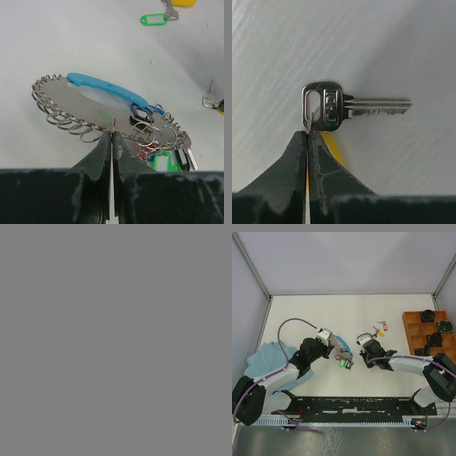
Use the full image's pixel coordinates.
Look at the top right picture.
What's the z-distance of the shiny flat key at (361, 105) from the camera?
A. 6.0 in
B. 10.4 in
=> A
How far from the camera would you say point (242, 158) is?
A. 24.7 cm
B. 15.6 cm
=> B
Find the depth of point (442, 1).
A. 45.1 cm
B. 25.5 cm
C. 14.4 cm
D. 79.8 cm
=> C
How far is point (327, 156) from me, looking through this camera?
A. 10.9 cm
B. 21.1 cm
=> A
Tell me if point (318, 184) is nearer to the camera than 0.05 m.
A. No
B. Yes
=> A
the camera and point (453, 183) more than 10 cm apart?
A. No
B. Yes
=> B
